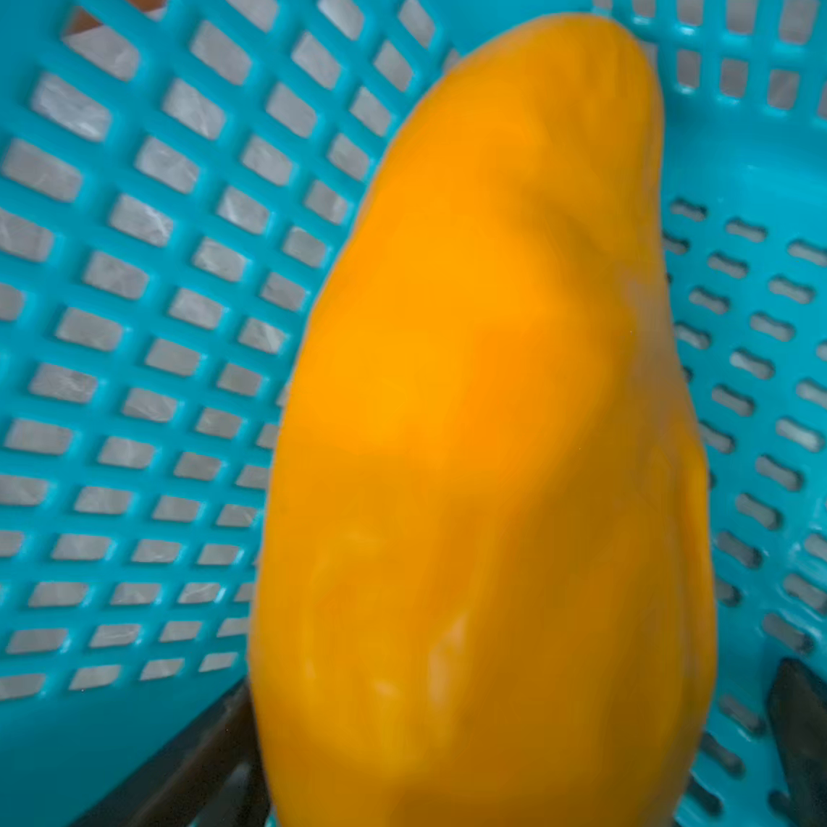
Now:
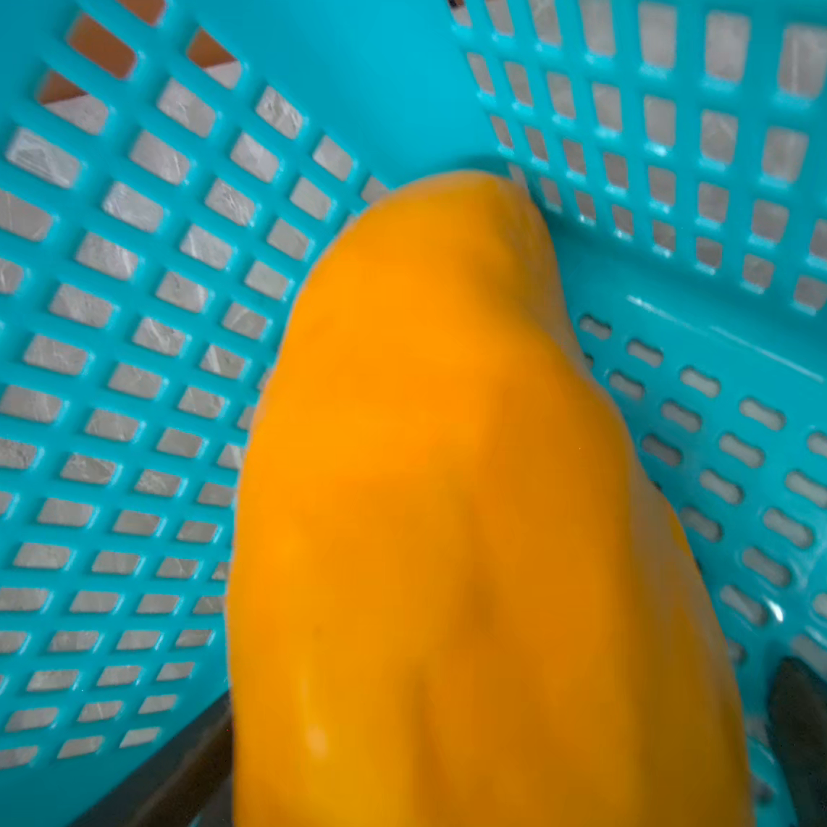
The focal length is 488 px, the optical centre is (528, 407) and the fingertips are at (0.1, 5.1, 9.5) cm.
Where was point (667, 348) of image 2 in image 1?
[766, 229]
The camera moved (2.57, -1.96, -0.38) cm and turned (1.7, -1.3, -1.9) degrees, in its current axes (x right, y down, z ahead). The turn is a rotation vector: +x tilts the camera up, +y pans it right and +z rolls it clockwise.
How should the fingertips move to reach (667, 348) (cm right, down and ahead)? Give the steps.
In image 1: (766, 229)
Lens distortion: small
Corrected for the turn = (766, 229) rotated by (-1.7, 1.3, 1.9) degrees = (783, 251)
Shift in x = 783 − 667 = 116 px
Pixels from centre = 783 − 528 = 255 px
Depth = (focal length × move right − pixels from centre × move ahead) / shift = (488 × 2.57 − 255 × (-0.38)) / 116 = (1254.16 − (-96.9)) / 116 = 1351.06 / 116 = 11.6 cm
Right of the camera = (x − centre x) × depth / focal length = (667 − 528) × 11.6 / 488 = 3.3 cm
Down from the camera = (y − centre y) × depth / focal length = (348 − 407) × 11.6 / 488 = -1.4 cm
From the fingertips = (right, down, depth) − fingertips = (3.3, -1.4, 11.6) − (0.1, 5.1, 9.5) = (3.2, -6.5, 2.1) cm
Would the fingertips close on that exact spot? no
